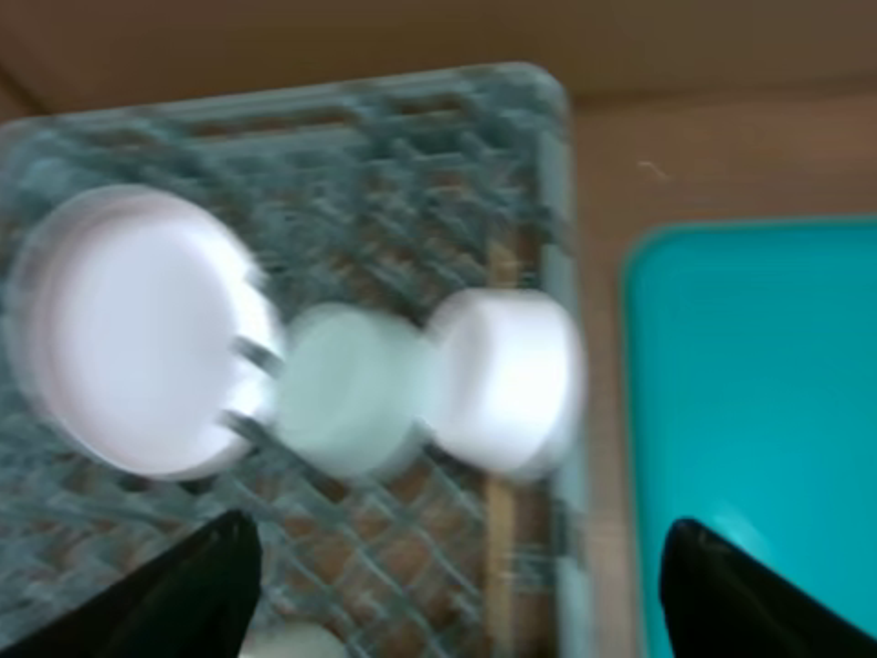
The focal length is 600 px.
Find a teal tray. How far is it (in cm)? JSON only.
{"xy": [835, 335], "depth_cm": 43.2}
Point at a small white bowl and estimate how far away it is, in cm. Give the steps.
Position in the image: (134, 298)
Edges: (60, 426), (235, 237)
Apparent size = sqrt((235 - 60)**2 + (426 - 237)**2) = 258 px
Actual size ~ 17.1 cm
Distance from the camera = focal length * actual size / apparent size = 600 * 17.1 / 258 = 39.8 cm
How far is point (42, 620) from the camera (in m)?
0.418
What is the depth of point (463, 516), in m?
0.418
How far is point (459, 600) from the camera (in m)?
0.393
